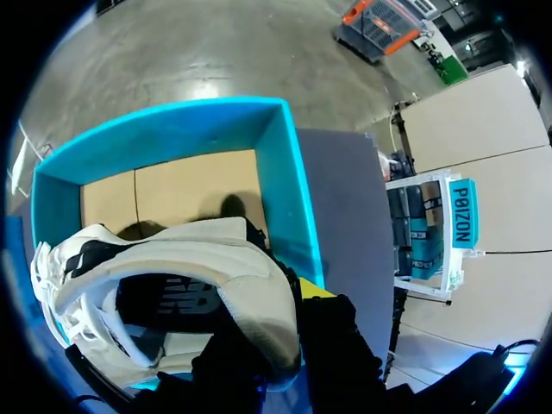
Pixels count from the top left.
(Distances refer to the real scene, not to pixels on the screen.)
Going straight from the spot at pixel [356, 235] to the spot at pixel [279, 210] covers 0.217 m.
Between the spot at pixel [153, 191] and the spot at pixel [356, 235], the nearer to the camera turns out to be the spot at pixel [153, 191].
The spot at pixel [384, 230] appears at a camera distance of 0.408 m.
